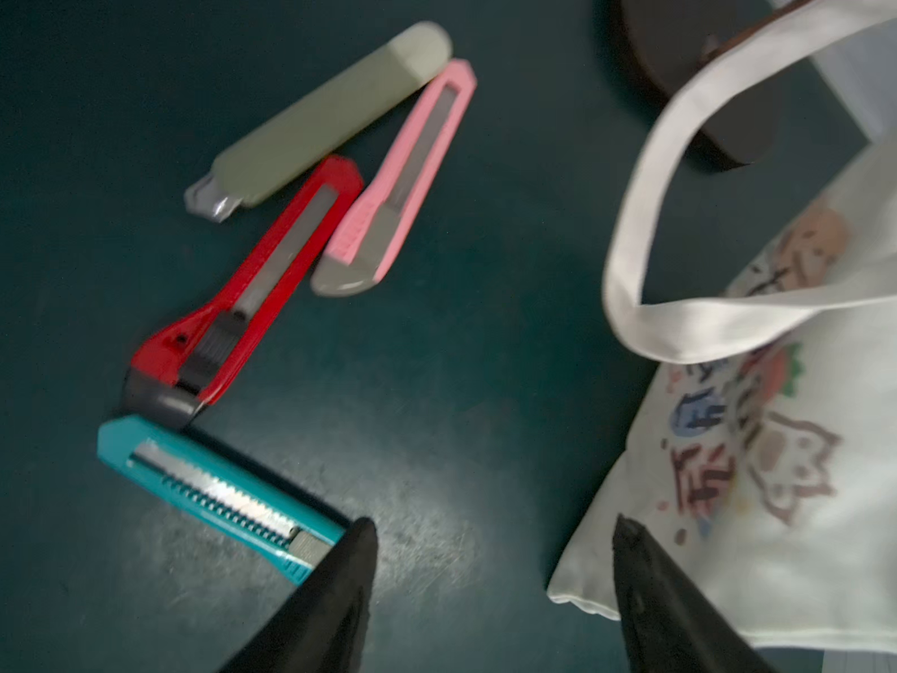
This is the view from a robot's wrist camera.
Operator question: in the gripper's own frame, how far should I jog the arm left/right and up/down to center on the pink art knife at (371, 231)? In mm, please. left by 71, then up by 37
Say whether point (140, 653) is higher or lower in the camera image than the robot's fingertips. lower
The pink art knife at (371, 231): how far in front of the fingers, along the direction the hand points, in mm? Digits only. 156
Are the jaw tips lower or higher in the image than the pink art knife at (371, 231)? lower
